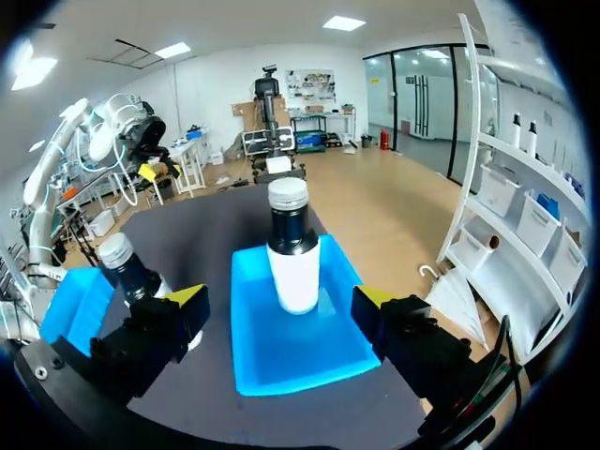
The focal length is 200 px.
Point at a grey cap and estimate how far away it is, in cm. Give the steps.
Position in the image: (288, 192)
Opposite edges: (268, 194), (307, 194)
Span in the image = 307 - 268 = 39 px
Physical span ≈ 3.8 cm
Distance = focal length × physical span / span in the image = 200 × 3.8 / 39 = 19.5 cm
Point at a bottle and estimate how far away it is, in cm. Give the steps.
Position in the image: (292, 246)
Opposite edges: (267, 246), (319, 246)
Span in the image = 319 - 267 = 52 px
Physical span ≈ 5.8 cm
Distance = focal length × physical span / span in the image = 200 × 5.8 / 52 = 22.3 cm
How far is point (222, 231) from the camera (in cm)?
49.3
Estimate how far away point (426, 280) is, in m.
1.118
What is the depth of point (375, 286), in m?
1.180
